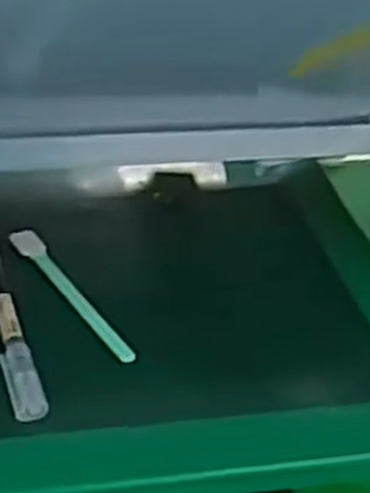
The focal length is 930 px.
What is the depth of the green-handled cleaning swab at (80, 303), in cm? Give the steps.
Edges: (16, 231), (136, 360)
Physical size ≈ 8.8 cm
Size in the image = √((136 - 16)² + (360 - 231)²) = 176 px
Depth = focal length · physical size / size in the image = 930 · 8.8 / 176 = 46.5 cm
